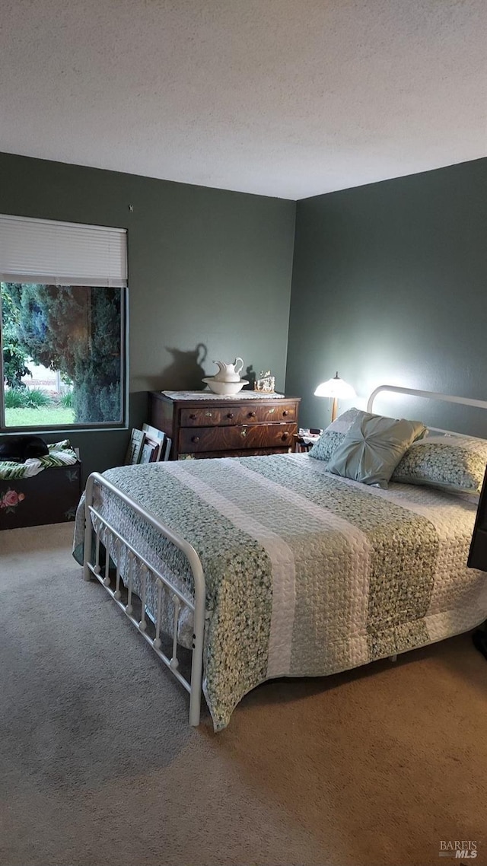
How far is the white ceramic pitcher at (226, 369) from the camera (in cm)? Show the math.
Opposite edges: (213, 363), (243, 363)
Physical size: about 22.5 cm
Size in the image = 243 - 213 = 30 px
Focal length: about 620 px
Distance from the camera = focal length * physical size / size in the image = 620 * 22.5 / 30 = 465.0 cm
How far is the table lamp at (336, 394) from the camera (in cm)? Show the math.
Opposite edges: (316, 387), (336, 417)
Physical size: about 25.6 cm
Size in the image = sqrt((336 - 316)^2 + (417 - 387)^2) = 36 px
Distance from the camera = focal length * physical size / size in the image = 620 * 25.6 / 36 = 440.9 cm
